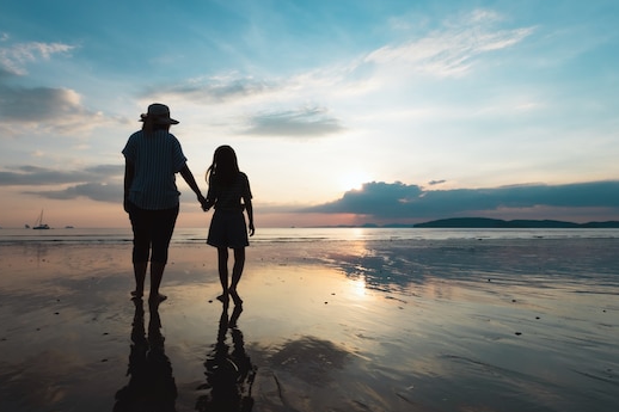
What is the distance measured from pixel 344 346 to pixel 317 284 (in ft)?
14.5

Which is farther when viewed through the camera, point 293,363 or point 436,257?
point 436,257

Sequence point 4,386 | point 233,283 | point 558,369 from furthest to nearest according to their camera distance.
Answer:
1. point 233,283
2. point 558,369
3. point 4,386

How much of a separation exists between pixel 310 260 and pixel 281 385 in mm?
11558

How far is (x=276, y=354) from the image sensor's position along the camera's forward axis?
365 cm

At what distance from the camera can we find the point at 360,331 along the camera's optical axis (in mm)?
4528

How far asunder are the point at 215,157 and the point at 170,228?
161 centimetres

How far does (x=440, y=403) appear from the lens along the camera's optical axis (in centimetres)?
261

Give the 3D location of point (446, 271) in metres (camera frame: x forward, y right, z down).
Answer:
(10.89, 3.76, 1.82)

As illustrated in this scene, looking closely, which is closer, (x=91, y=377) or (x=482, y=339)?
(x=91, y=377)

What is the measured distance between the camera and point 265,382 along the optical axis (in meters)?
2.92

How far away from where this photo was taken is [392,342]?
408 cm

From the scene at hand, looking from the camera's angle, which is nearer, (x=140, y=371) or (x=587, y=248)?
(x=140, y=371)

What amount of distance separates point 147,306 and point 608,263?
568 inches

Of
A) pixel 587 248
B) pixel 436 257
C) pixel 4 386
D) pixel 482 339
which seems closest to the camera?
pixel 4 386

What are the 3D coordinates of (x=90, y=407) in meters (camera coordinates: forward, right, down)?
(2.39, -1.36, 1.26)

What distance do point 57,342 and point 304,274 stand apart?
6.73m

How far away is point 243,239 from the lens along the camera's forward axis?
22.2ft

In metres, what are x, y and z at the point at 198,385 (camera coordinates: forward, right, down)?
(2.81, -0.80, 1.30)

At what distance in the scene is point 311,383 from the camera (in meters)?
2.93

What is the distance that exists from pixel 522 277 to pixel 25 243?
29056 mm

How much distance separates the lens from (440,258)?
15804 millimetres

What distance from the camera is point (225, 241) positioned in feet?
22.0
